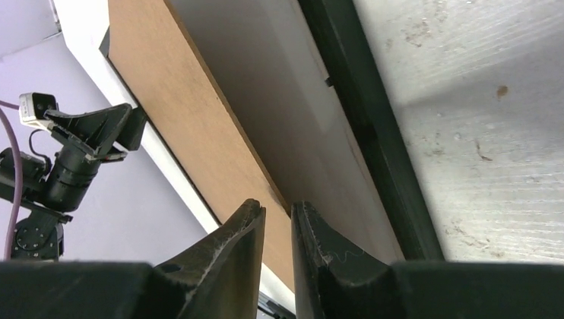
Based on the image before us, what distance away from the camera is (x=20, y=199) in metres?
0.465

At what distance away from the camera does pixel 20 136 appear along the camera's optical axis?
0.705 meters

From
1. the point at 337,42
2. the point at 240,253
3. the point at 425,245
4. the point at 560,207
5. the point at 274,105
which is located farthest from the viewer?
the point at 274,105

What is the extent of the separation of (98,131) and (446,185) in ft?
1.525

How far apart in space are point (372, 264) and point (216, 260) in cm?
3.6

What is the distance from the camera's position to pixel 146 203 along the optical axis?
83.0 centimetres

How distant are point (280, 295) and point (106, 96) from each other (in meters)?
0.595

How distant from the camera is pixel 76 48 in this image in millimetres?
687

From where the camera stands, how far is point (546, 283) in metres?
0.032

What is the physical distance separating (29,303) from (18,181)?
22.09 inches

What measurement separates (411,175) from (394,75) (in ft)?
0.177

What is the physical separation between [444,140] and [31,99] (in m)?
0.558

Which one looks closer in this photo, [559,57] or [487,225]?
[559,57]

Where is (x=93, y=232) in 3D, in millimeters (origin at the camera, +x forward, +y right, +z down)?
(772, -446, 171)

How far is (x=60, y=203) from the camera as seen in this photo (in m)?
0.498

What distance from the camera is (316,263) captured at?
0.077 m

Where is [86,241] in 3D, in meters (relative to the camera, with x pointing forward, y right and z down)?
(0.763, -0.457, 0.191)

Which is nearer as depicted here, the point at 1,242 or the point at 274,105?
the point at 274,105

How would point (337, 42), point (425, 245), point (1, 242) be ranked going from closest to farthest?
point (337, 42), point (425, 245), point (1, 242)

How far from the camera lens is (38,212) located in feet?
1.545

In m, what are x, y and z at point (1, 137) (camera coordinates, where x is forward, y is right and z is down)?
(0.704, -0.604, -0.047)

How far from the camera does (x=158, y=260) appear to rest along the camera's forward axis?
832 mm

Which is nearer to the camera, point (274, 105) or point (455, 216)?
point (455, 216)
